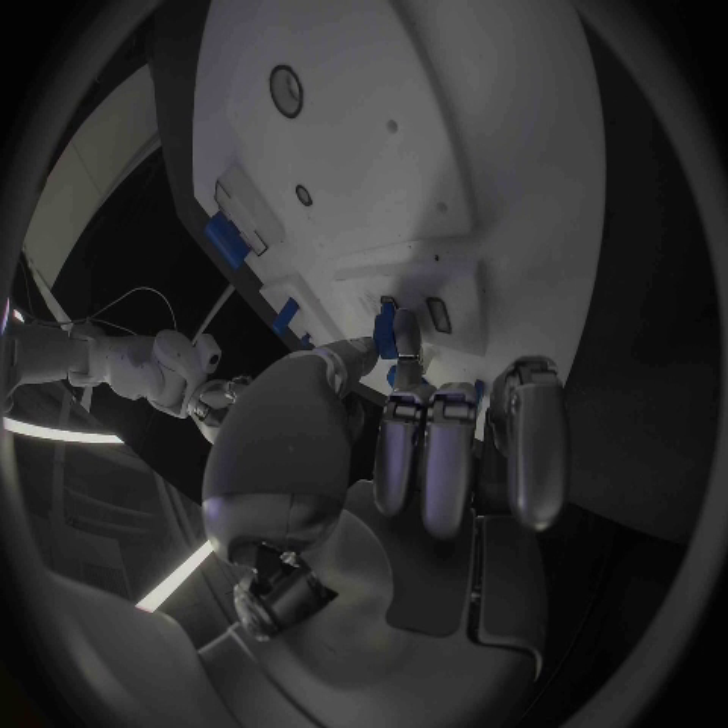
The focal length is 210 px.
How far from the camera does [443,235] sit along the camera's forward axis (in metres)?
0.078

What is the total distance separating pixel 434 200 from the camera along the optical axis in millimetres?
69

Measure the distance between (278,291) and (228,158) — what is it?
149 mm

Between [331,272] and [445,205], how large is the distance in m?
0.121

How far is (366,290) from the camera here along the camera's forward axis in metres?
0.145

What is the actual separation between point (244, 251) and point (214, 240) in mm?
41

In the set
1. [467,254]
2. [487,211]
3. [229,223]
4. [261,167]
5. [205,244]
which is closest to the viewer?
[487,211]

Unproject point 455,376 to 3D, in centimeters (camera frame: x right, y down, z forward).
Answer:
(7.7, 0.8, 17.1)

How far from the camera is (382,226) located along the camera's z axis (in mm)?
94

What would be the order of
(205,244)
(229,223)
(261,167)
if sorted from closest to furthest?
(261,167), (229,223), (205,244)

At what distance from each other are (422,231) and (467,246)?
2.2 centimetres

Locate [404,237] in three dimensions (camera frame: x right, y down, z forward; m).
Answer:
(0.018, -0.049, 0.092)

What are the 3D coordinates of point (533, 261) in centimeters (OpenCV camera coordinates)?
(6.9, -3.5, 6.6)

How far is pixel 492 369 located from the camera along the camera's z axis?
0.132 metres

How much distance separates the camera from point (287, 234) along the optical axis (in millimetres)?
165

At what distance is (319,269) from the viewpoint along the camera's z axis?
0.589ft

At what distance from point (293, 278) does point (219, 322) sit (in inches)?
47.84

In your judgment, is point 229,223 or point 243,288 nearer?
point 229,223

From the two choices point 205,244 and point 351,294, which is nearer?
point 351,294

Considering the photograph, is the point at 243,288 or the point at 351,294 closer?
the point at 351,294

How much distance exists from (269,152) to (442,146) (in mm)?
108

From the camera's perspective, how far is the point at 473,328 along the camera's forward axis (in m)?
0.105

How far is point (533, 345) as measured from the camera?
93 millimetres
